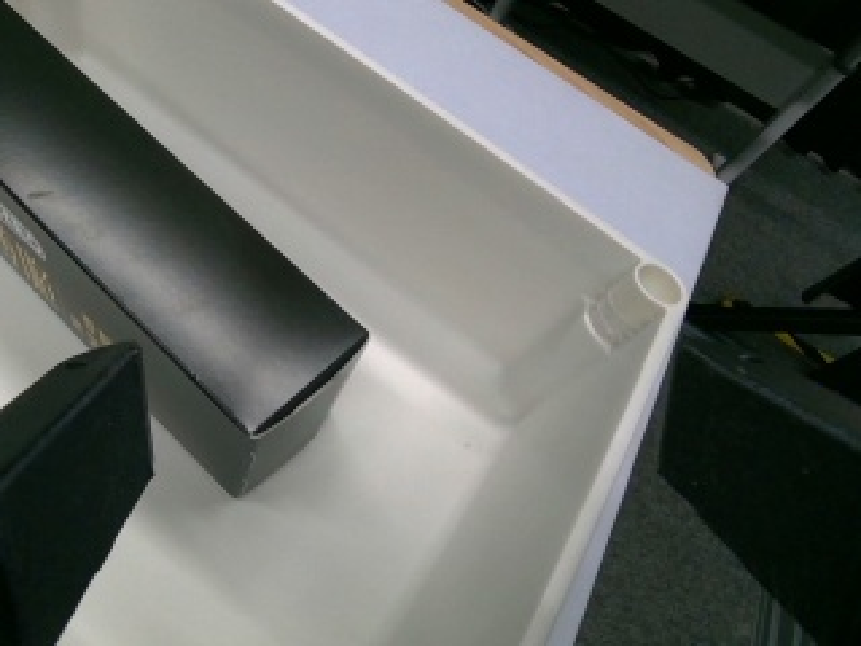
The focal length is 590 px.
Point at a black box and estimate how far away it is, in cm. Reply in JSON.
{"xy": [108, 254], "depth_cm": 16.3}
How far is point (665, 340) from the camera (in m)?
0.172
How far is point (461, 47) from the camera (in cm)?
39.1
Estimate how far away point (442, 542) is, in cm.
20.5
